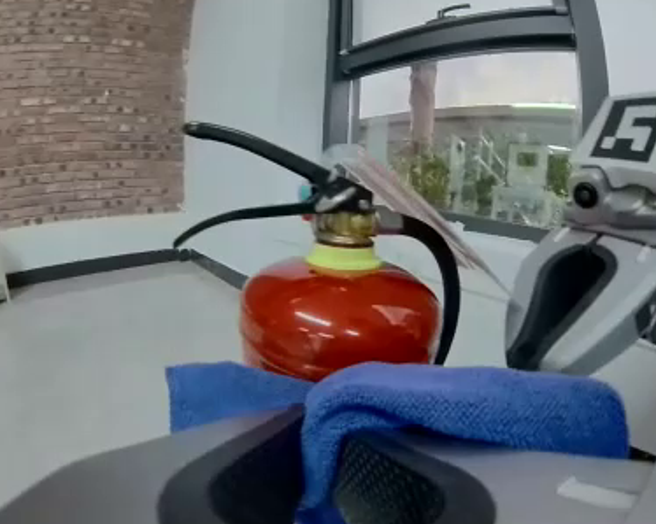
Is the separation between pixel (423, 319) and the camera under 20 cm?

yes

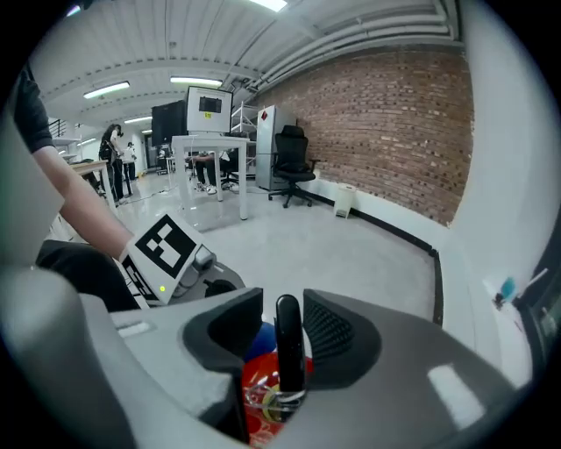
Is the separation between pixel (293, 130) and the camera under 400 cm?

yes

